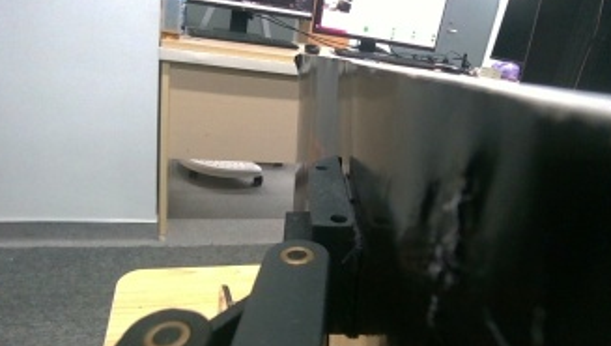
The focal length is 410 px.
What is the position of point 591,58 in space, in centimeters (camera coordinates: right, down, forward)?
(96.7, -38.6, 134.4)

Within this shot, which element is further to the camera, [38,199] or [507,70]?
[507,70]

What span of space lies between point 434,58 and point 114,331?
1864 millimetres

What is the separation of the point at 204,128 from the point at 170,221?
0.46 metres

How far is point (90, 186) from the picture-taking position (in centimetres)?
145.7

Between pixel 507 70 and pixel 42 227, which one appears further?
pixel 507 70

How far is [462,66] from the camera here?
1886mm

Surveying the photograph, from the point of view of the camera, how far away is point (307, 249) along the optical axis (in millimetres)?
74

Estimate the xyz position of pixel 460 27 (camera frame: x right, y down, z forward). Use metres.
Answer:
(1.092, -1.026, 2.819)

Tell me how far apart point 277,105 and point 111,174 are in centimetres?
65.0

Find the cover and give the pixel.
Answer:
(512, 253)

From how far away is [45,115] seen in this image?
4.348ft

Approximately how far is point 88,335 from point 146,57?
0.86 m

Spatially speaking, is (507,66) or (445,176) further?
(507,66)

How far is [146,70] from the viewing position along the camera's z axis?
4.421 feet

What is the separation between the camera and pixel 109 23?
1.26 m

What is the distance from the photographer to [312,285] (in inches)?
2.57

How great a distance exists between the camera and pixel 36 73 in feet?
4.16
